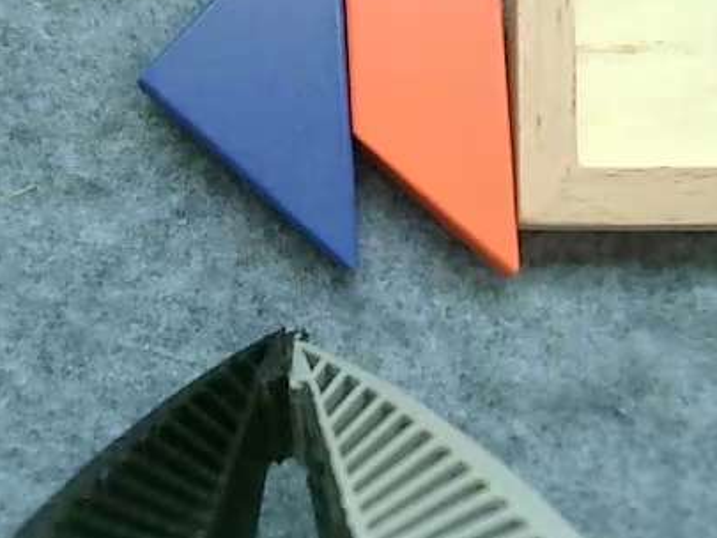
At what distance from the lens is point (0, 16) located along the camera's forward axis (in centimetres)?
13.5

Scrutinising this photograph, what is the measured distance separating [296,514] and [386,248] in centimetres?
4.6

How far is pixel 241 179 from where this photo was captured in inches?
5.29

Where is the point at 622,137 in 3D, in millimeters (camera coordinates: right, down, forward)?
(43, -22, 131)

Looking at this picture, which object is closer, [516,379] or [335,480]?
[335,480]

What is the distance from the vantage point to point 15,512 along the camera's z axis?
5.23 inches

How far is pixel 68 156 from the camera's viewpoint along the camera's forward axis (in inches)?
5.30

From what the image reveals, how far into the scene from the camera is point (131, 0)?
0.136 metres

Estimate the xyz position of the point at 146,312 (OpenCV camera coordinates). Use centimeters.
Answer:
(-3.6, 0.7, 13.4)

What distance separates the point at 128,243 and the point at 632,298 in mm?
84

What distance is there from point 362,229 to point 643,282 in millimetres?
47

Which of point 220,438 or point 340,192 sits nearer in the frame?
point 220,438

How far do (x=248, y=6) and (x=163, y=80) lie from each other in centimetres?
1.8

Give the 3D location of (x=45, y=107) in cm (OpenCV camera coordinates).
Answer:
(-5.4, -2.8, 13.5)

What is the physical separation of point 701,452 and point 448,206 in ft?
0.188

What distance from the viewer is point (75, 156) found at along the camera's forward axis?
135 millimetres

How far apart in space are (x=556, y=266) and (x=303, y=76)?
0.170 ft

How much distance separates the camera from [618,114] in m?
0.132

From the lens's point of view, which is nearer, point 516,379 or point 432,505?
point 432,505

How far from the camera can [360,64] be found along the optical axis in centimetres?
12.6

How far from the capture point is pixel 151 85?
0.411 feet
